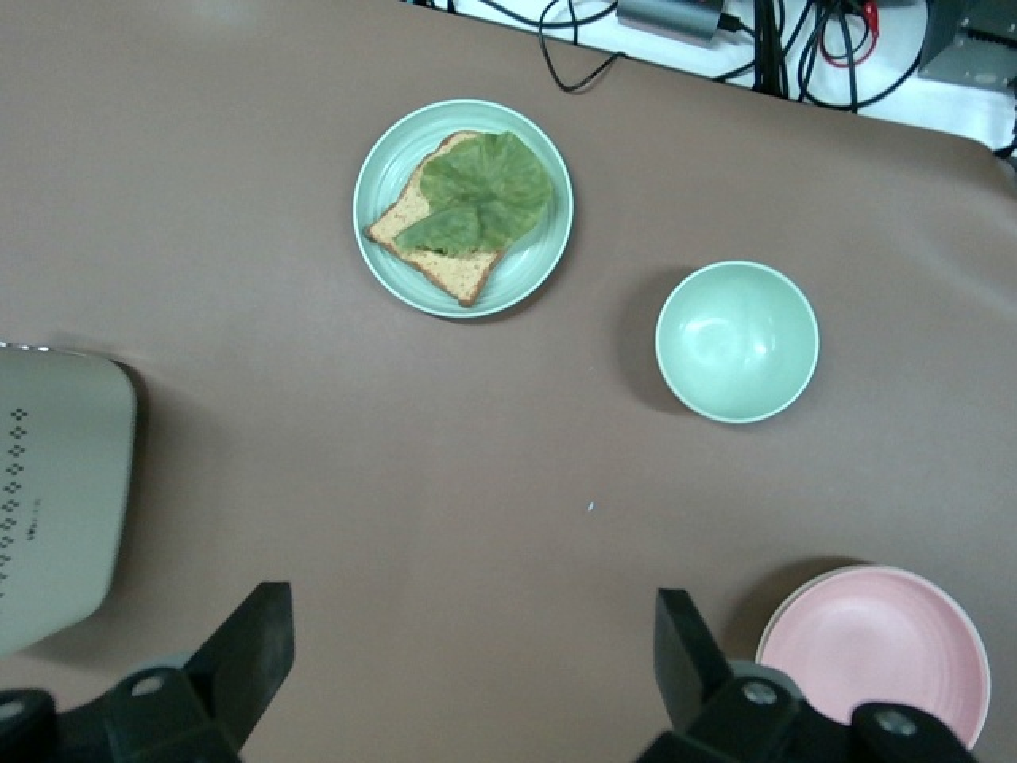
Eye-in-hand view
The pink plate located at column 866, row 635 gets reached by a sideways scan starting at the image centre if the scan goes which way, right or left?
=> right
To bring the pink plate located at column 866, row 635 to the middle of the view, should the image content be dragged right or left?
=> left
